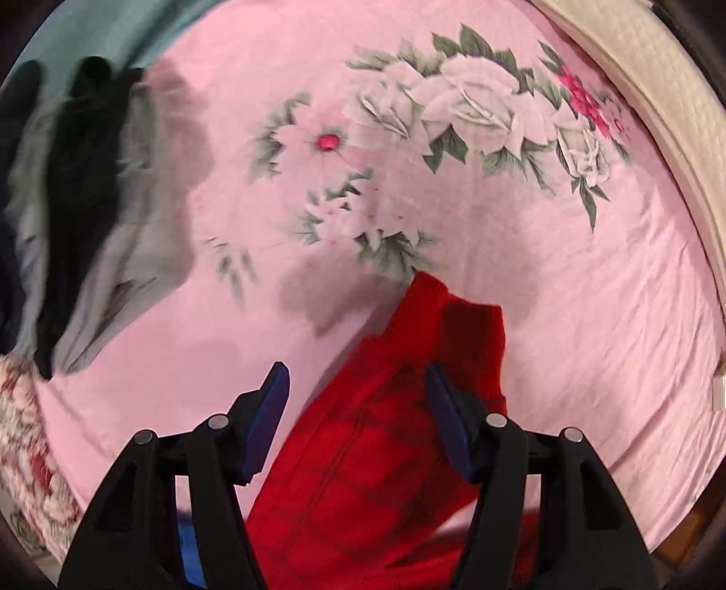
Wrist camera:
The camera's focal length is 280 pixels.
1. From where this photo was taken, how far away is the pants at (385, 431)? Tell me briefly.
The pants at (385, 431) sits about 14.3 centimetres away.
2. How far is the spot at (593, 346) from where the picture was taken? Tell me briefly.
It's 13.7 centimetres away.
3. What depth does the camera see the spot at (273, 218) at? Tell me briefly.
It's 16.6 centimetres away.
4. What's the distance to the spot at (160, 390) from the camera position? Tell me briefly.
Its depth is about 17.6 centimetres.
